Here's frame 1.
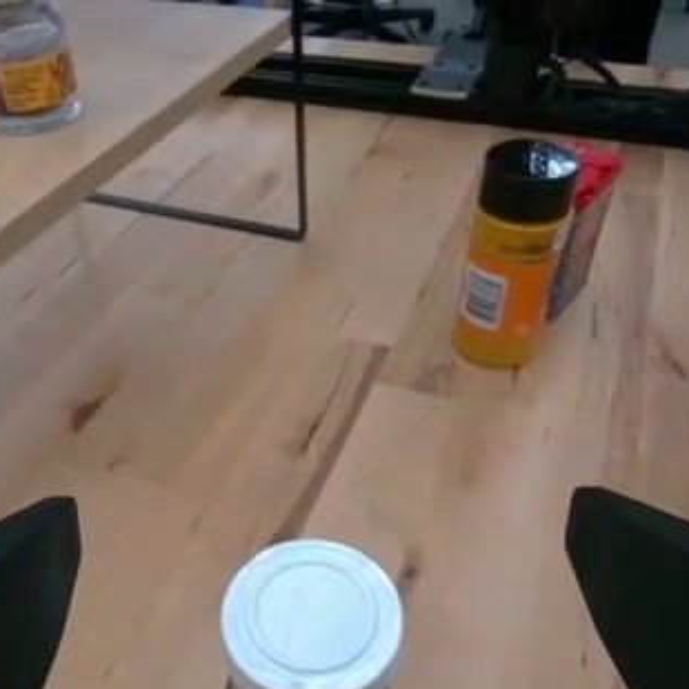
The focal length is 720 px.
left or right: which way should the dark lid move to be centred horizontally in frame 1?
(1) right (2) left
2
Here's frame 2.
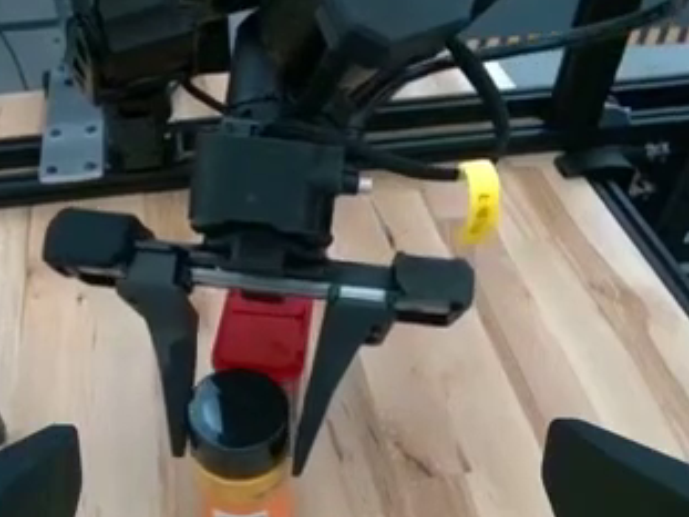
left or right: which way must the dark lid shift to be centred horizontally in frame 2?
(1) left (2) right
2
